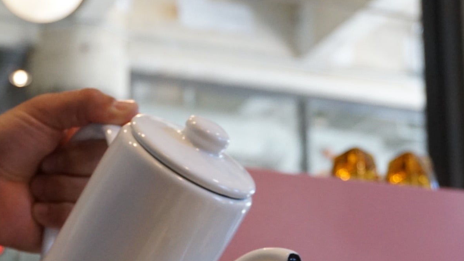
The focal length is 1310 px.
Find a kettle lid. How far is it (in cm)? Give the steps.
Pixel: (195, 153)
Endpoints: (135, 117), (254, 189)
Span in pixels = sqrt((254 - 135)^2 + (189 - 117)^2) = 139 px
True span ≈ 7.8 cm
Distance from the camera = focal length * true span / span in pixels = 1310 * 7.8 / 139 = 73.5 cm
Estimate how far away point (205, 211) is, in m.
0.734
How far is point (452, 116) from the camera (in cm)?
188.9
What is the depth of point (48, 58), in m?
1.920
